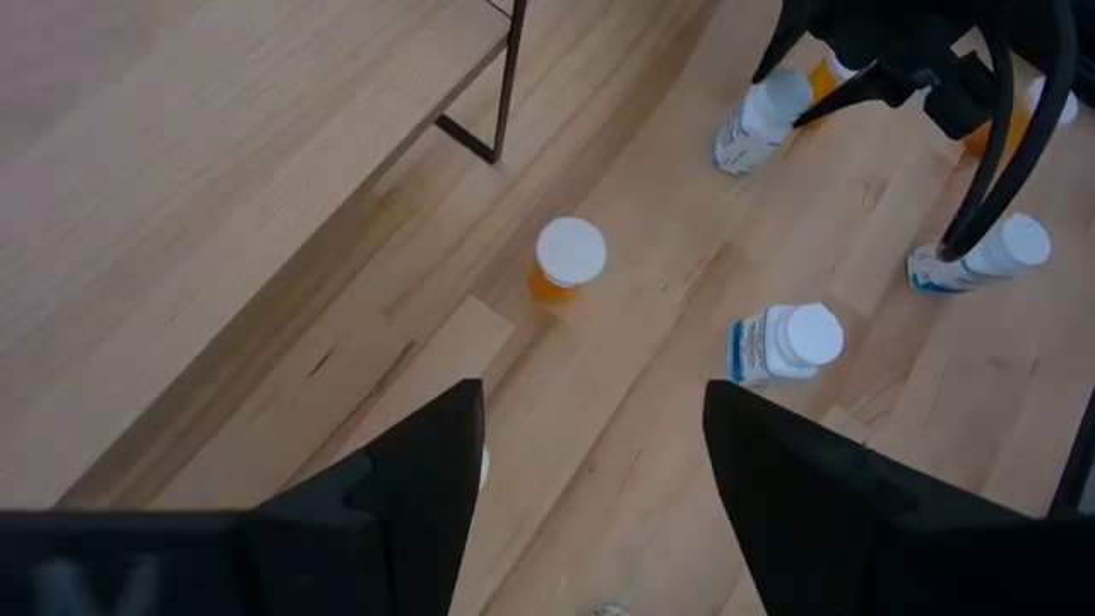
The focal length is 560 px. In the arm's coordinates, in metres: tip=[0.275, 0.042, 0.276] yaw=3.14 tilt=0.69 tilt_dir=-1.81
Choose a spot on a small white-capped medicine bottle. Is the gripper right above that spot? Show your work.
Small white-capped medicine bottle: at (1013, 248)
Spot straight below the gripper: (491, 469)
Error right in the image ≈ 0.361 m
Error up in the image ≈ 0.148 m
Image right, in the arm's axes = (cos(yaw), sin(yaw)) = (cos(3.14), sin(3.14)) = (-1.000, 0.002)
Image up, in the arm's axes = (-sin(yaw), cos(yaw)) = (-0.002, -1.000)
Move = error right · image right + error up · image up = 0.361 · (-1.000, 0.002) + 0.148 · (-0.002, -1.000) = (-0.361, -0.147) m
New position = tip + move = (0.275, 0.042) + (-0.361, -0.147) = (-0.086, -0.105) m
Length of the move = √((-0.361)² + (-0.147)²) = 0.390 m
Lined up (within 0.02 m)? 0.390 ≥ 0.02, so no
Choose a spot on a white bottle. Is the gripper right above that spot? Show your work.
White bottle: at (784, 341)
Spot straight below the gripper: (491, 469)
Error right in the image ≈ 0.177 m
Error up in the image ≈ 0.075 m
Image right, in the arm's axes = (cos(yaw), sin(yaw)) = (cos(3.14), sin(3.14)) = (-1.000, 0.002)
Image up, in the arm's axes = (-sin(yaw), cos(yaw)) = (-0.002, -1.000)
Move = error right · image right + error up · image up = 0.177 · (-1.000, 0.002) + 0.075 · (-0.002, -1.000) = (-0.177, -0.075) m
New position = tip + move = (0.275, 0.042) + (-0.177, -0.075) = (0.098, -0.033) m
Length of the move = √((-0.177)² + (-0.075)²) = 0.192 m
Lined up (within 0.02 m)? 0.192 ≥ 0.02, so no
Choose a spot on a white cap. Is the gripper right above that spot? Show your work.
White cap: at (572, 250)
Spot straight below the gripper: (491, 469)
Error right in the image ≈ 0.042 m
Error up in the image ≈ 0.130 m
Image right, in the arm's axes = (cos(yaw), sin(yaw)) = (cos(3.14), sin(3.14)) = (-1.000, 0.002)
Image up, in the arm's axes = (-sin(yaw), cos(yaw)) = (-0.002, -1.000)
Move = error right · image right + error up · image up = 0.042 · (-1.000, 0.002) + 0.130 · (-0.002, -1.000) = (-0.042, -0.130) m
New position = tip + move = (0.275, 0.042) + (-0.042, -0.130) = (0.233, -0.088) m
Length of the move = √((-0.042)² + (-0.130)²) = 0.137 m
Lined up (within 0.02 m)? 0.137 ≥ 0.02, so no
